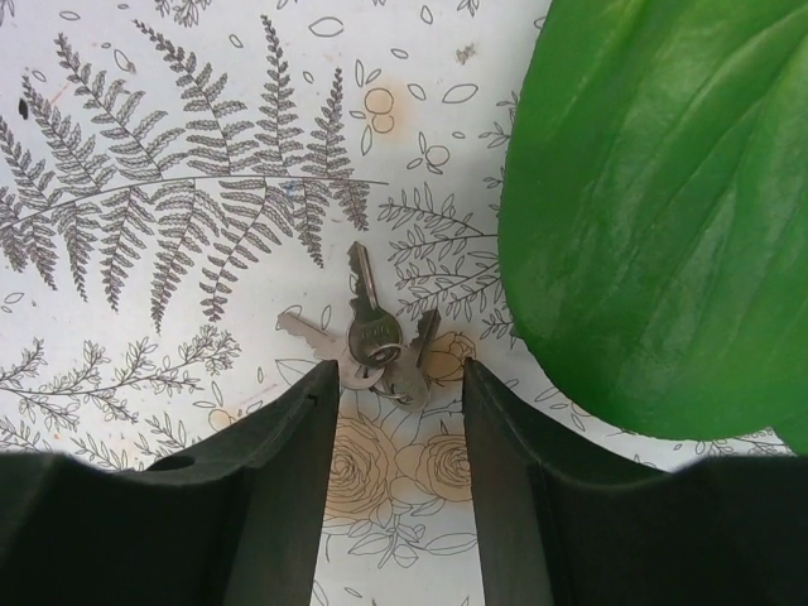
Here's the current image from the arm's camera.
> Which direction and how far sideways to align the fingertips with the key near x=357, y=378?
1.5 centimeters left
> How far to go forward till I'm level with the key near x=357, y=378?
around 1.0 centimeters
